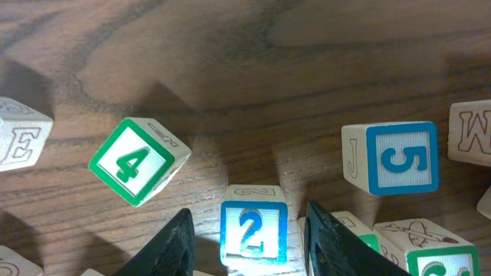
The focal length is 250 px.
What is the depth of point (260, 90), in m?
0.14
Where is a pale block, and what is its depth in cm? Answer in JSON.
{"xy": [26, 126], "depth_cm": 12.6}
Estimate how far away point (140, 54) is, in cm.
13.8
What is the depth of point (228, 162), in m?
0.14
